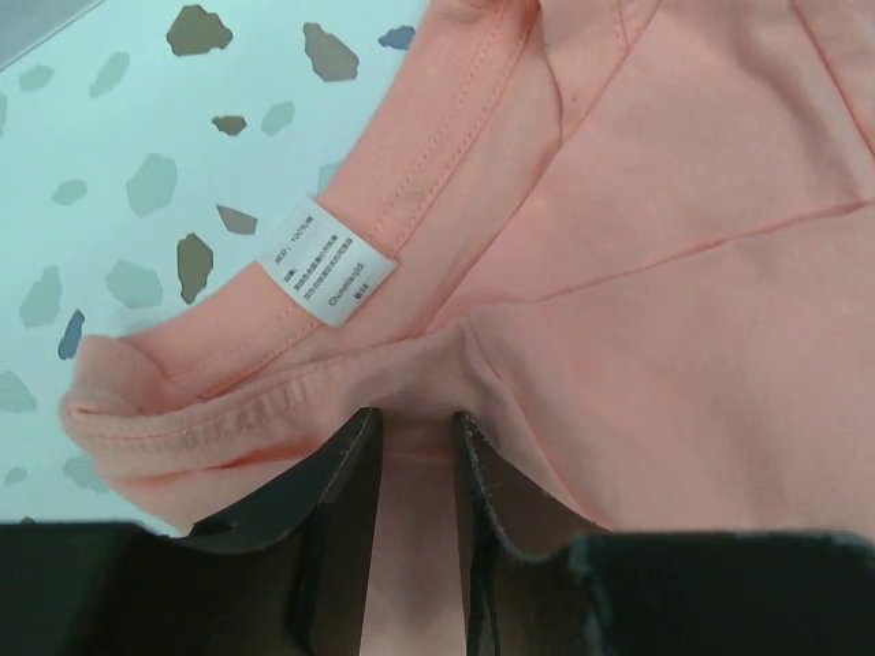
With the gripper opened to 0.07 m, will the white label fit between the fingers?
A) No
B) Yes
B

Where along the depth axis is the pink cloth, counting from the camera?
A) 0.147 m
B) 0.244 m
A

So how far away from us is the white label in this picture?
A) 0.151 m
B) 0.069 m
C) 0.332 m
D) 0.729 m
A

